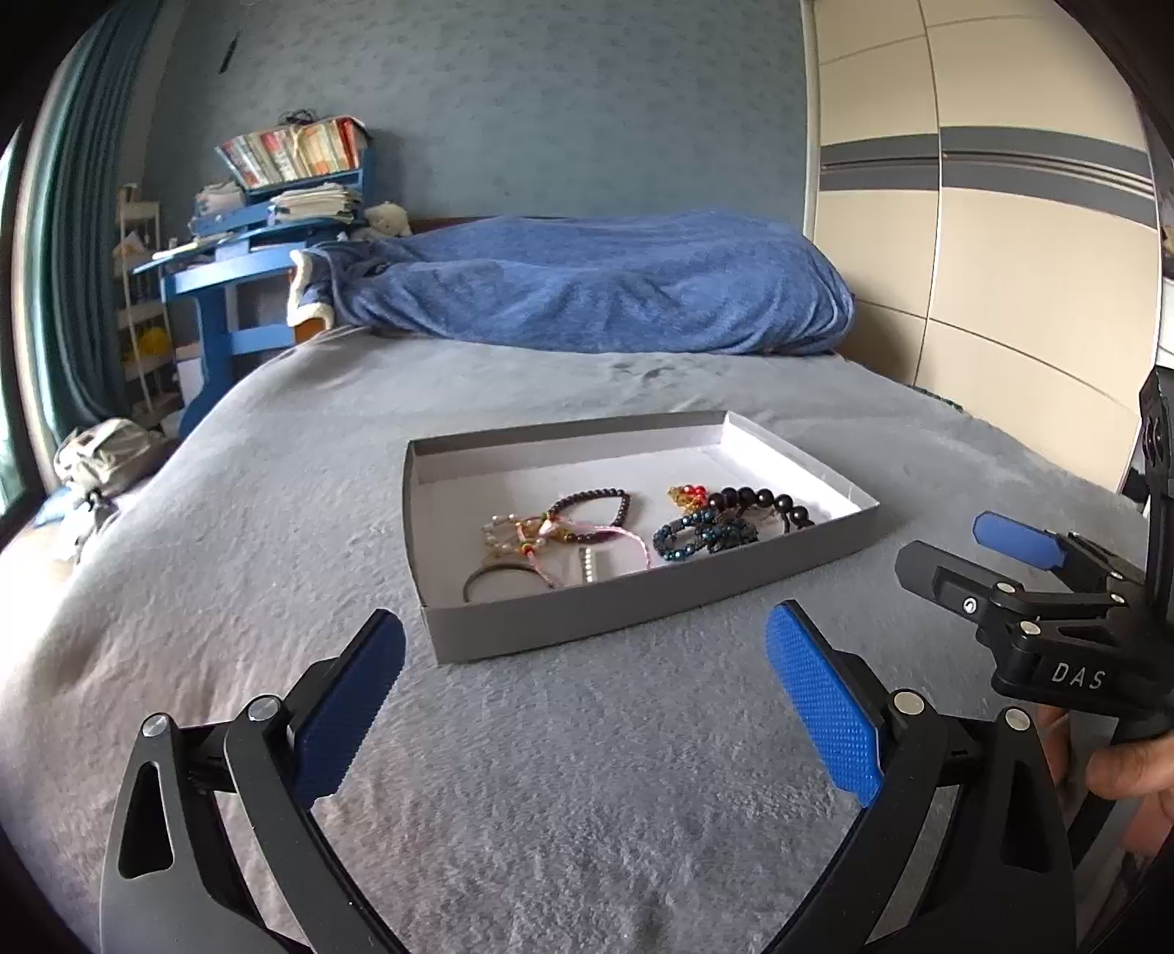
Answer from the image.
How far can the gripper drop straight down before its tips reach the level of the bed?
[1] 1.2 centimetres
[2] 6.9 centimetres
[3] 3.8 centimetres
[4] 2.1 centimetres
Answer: 2
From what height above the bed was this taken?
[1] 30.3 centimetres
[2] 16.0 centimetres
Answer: 2
